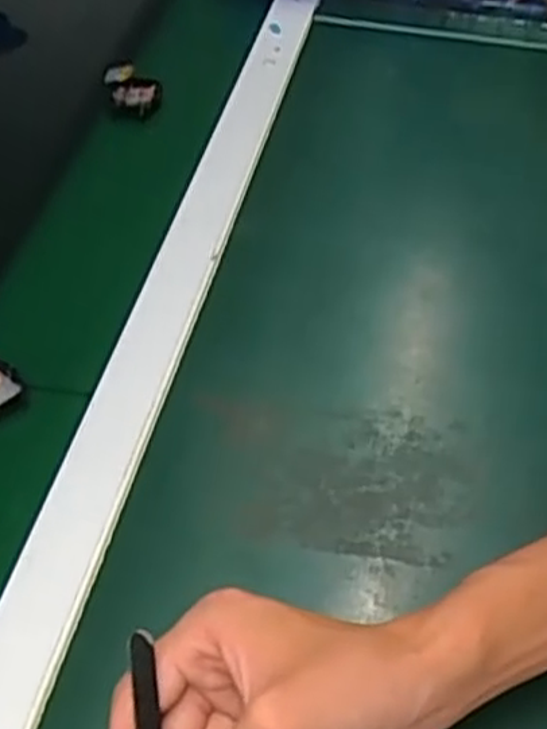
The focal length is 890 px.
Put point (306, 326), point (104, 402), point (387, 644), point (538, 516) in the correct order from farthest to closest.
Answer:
1. point (306, 326)
2. point (104, 402)
3. point (538, 516)
4. point (387, 644)

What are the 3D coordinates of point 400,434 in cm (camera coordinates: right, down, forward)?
(7.3, 4.0, 50.2)

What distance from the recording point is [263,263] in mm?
611

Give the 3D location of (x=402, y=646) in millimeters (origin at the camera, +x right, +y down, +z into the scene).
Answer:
(50, 109, 330)

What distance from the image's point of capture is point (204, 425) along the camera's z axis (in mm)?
505

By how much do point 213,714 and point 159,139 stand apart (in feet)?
1.686

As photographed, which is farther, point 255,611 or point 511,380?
point 511,380

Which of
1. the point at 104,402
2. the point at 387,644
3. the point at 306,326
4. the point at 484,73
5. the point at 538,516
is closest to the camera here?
the point at 387,644

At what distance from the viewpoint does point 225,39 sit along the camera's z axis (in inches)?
38.09

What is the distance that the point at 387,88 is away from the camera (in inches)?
29.67

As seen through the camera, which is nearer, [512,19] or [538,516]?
[538,516]

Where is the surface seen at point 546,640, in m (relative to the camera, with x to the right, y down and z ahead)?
(0.113, 0.114, 0.352)

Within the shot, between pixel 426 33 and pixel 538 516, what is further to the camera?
pixel 426 33

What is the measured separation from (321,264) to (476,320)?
4.31 inches

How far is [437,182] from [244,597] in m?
0.410

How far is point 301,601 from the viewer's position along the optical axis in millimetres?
432

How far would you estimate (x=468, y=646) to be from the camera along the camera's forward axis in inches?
12.96

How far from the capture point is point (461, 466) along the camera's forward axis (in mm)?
488

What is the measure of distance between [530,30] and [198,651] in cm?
67.9

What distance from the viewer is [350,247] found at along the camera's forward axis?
2.023ft

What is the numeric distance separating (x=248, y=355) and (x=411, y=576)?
177 mm

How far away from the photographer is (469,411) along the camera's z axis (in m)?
0.517

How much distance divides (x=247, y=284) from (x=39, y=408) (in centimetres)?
15.8
